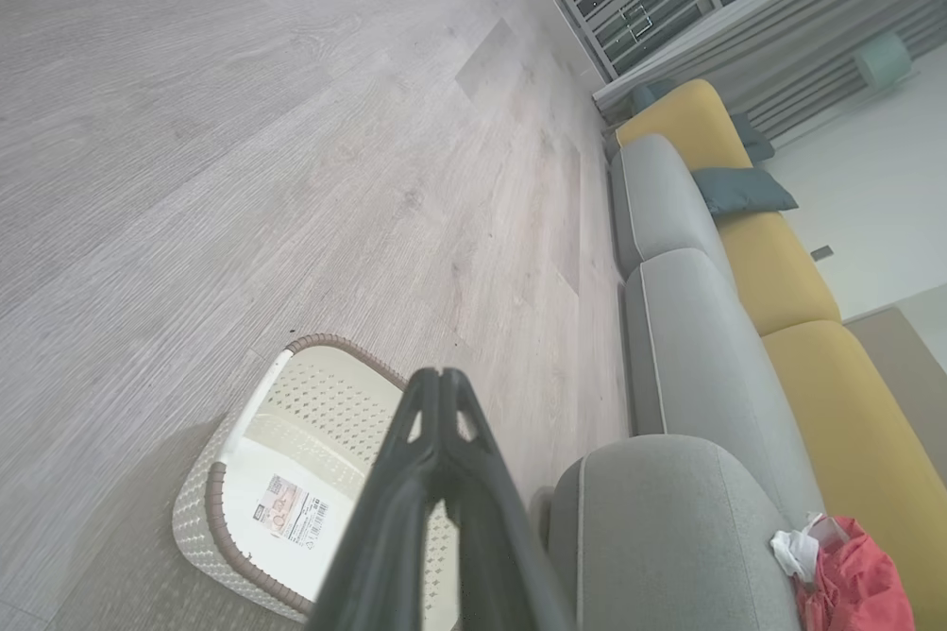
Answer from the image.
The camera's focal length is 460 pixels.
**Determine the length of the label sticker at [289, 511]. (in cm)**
8

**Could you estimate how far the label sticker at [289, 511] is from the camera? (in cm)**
51

